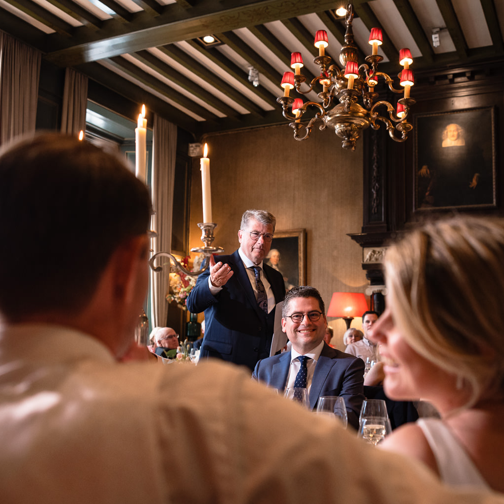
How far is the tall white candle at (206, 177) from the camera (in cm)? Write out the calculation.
Edge pixels: (204, 144), (208, 222)
Actual size: about 26.6 cm
Size in the image = sqrt((208 - 204)^2 + (222 - 144)^2) = 78 px
Focal length: about 570 px
Distance from the camera = focal length * actual size / size in the image = 570 * 26.6 / 78 = 194.4 cm
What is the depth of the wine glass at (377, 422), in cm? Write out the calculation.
Edge pixels: (375, 399), (375, 445)
Actual size: about 14.0 cm
Size in the image = 445 - 399 = 46 px
Distance from the camera = focal length * actual size / size in the image = 570 * 14.0 / 46 = 173.5 cm
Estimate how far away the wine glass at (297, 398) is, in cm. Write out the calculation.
Edge pixels: (285, 393), (310, 406)
Actual size: about 9.6 cm
Size in the image = sqrt((310 - 285)^2 + (406 - 393)^2) = 28 px
Distance from the camera = focal length * actual size / size in the image = 570 * 9.6 / 28 = 195.4 cm
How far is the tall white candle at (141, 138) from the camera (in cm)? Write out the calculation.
Edge pixels: (143, 104), (142, 181)
Actual size: about 23.7 cm
Size in the image = sqrt((143 - 142)^2 + (181 - 104)^2) = 77 px
Distance from the camera = focal length * actual size / size in the image = 570 * 23.7 / 77 = 175.4 cm
